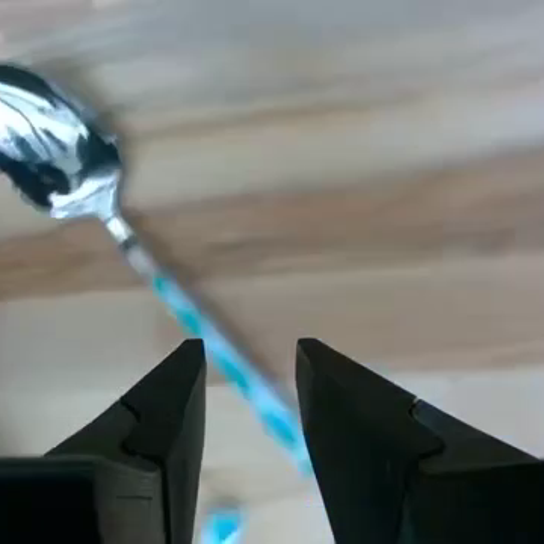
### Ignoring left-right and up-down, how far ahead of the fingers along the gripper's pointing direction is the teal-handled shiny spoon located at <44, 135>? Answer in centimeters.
5.7

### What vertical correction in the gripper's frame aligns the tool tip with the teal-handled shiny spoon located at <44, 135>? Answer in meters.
up by 0.046

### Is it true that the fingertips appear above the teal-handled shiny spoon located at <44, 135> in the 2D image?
no

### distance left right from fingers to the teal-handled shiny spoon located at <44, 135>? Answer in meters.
left by 0.059

